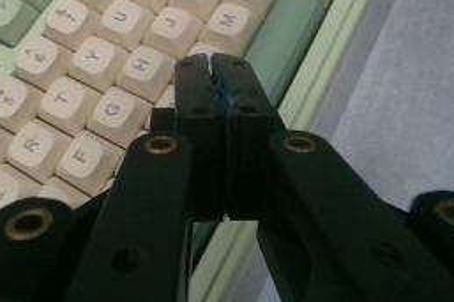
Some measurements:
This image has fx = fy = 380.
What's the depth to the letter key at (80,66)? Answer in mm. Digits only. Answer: 179
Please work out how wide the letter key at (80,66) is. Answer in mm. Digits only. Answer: 22
